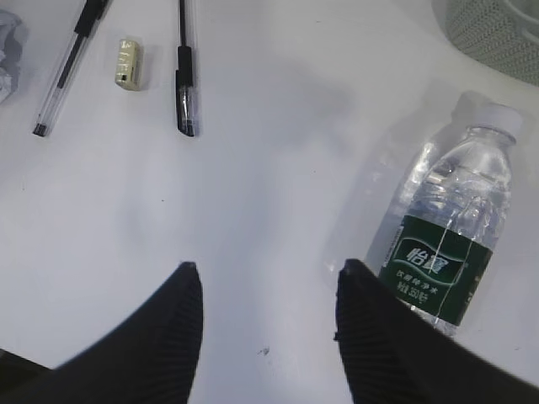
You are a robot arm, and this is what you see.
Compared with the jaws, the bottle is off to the right.
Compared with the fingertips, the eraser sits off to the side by 3.7in to the left.
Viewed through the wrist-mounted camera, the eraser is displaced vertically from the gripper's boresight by 1.2in up.
